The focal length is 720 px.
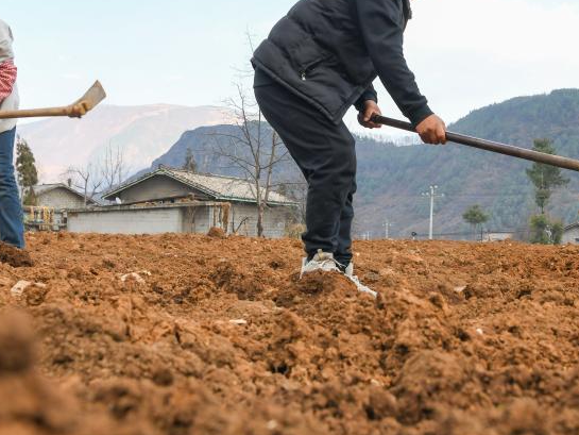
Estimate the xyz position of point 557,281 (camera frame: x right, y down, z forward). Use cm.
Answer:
(157, 37, 452)

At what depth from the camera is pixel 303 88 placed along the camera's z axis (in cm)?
375

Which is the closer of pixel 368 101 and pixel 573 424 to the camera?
pixel 573 424

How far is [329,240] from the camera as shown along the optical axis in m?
3.90

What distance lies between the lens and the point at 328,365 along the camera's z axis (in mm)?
2107

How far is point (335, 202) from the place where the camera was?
3.83 metres

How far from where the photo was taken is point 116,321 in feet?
6.83

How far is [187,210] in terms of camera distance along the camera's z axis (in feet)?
105

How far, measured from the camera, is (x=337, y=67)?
153 inches

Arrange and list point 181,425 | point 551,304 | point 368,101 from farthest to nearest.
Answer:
point 368,101, point 551,304, point 181,425

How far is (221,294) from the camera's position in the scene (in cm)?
352

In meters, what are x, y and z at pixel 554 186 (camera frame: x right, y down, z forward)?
(22.03, -2.68, 63.65)

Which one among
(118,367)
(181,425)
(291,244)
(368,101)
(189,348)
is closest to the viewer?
(181,425)

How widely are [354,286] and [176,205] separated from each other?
2869 cm

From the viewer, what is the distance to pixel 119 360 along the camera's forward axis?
69.7 inches

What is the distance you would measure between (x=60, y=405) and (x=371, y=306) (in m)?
1.92

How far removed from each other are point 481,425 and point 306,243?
2.53m

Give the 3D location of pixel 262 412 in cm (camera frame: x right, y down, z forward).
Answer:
(-5, 38, 145)

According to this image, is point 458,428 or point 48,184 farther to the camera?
point 48,184

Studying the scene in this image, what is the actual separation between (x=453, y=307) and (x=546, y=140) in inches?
2362

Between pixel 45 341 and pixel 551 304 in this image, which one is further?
pixel 551 304

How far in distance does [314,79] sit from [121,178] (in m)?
52.6

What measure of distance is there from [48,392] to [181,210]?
31.4 meters
